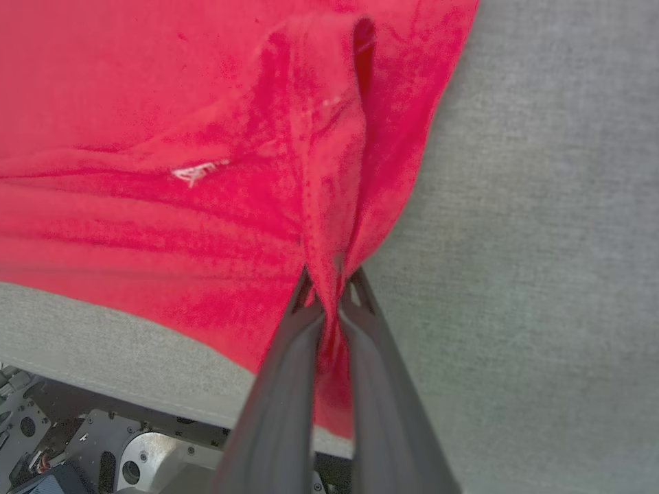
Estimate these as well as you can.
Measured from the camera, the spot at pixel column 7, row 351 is 17.3 cm away.
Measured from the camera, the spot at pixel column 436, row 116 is 12.3 cm away.
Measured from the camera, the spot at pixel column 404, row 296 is 12.9 cm away.
